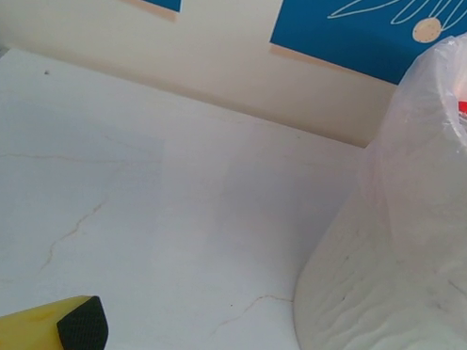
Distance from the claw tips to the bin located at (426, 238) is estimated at 133mm.
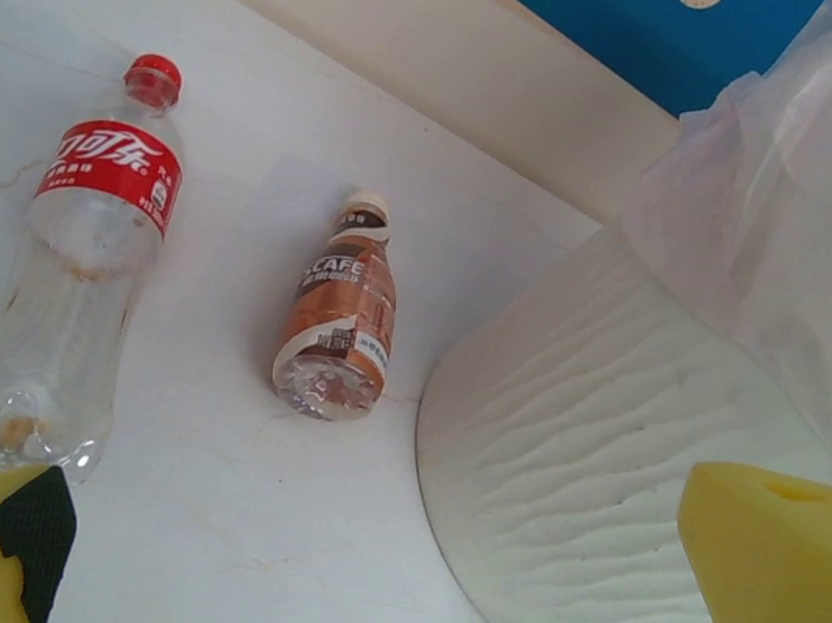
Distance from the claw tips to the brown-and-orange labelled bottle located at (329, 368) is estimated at 211mm.
